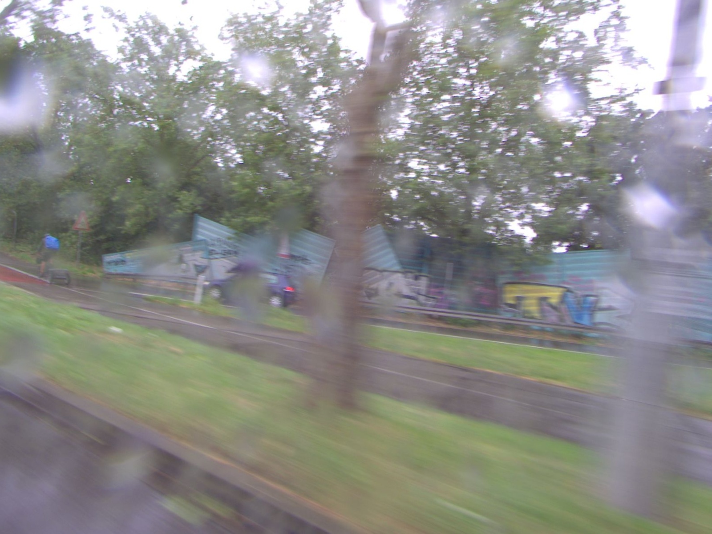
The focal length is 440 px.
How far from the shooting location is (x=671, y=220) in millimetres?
2972

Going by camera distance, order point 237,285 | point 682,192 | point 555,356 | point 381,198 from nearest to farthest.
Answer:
1. point 682,192
2. point 555,356
3. point 237,285
4. point 381,198

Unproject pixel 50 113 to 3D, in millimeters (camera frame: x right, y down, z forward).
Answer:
(-6848, -3307, 9946)

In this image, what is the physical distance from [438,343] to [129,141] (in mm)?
19271

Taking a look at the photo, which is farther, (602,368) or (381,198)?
(381,198)

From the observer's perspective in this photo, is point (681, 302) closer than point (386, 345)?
Yes

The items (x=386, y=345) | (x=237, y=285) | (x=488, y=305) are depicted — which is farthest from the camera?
(x=488, y=305)

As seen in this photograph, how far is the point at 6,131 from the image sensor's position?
88.8 ft

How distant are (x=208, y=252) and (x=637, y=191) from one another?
896 inches

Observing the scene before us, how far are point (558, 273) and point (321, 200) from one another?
1293 centimetres

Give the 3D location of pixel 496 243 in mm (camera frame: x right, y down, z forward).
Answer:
(6439, -1043, 20101)

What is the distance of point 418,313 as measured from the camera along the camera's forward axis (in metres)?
21.7

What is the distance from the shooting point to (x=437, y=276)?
2279cm

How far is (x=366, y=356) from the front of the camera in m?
8.88

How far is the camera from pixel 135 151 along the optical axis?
896 inches

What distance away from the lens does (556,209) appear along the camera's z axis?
898 inches

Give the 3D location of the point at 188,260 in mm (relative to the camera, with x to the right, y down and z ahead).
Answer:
(-8968, -327, 23555)

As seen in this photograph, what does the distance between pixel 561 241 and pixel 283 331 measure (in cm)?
1880

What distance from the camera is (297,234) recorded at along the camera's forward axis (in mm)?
23216

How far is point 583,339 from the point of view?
70.3 ft

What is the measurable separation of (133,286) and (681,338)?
78.8ft

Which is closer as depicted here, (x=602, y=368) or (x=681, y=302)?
(x=681, y=302)

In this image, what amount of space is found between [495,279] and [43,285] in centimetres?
1947
